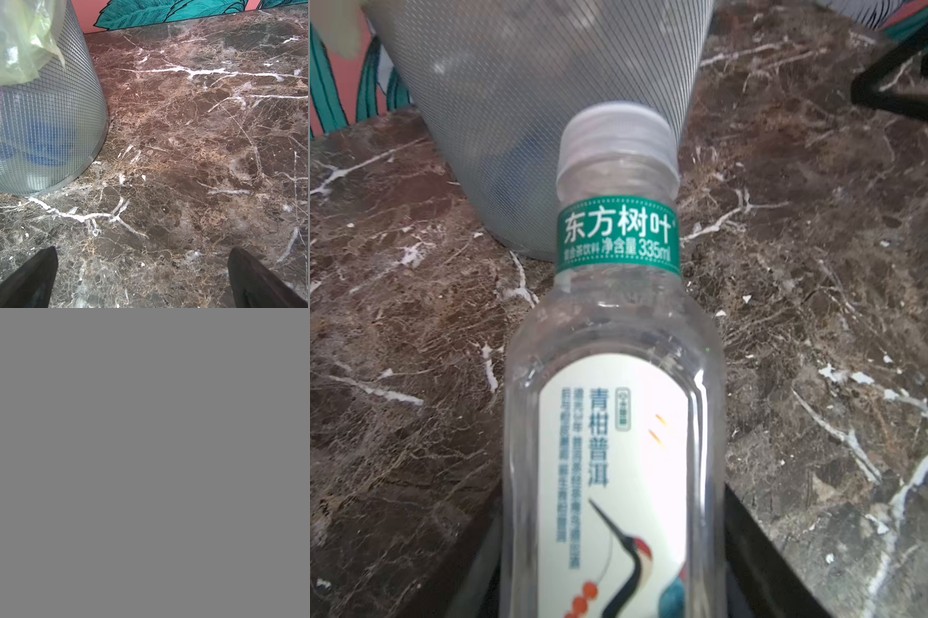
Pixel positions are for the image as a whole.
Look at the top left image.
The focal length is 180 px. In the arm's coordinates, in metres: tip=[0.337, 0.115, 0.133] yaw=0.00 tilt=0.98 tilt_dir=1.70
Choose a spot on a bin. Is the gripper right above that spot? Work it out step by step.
Bin: at (27, 116)
Going straight down, the gripper lands at: (158, 259)
Offset right in the picture ≈ -0.103 m
Offset up in the picture ≈ 0.106 m
Picture right, in the arm's axes = (cos(yaw), sin(yaw)) = (cos(0.00), sin(0.00)) = (1.000, 0.000)
Picture up, in the arm's axes = (-sin(yaw), cos(yaw)) = (0.000, 1.000)
Move = offset right × picture right + offset up × picture up = -0.103 × (1.000, 0.000) + 0.106 × (0.000, 1.000) = (-0.103, 0.106) m
New position = tip + move = (0.337, 0.115) + (-0.103, 0.106) = (0.234, 0.221) m
Distance to move = √((-0.103)² + 0.106²) = 0.148 m
Lined up (within 0.02 m)? 0.148 ≥ 0.02, so no
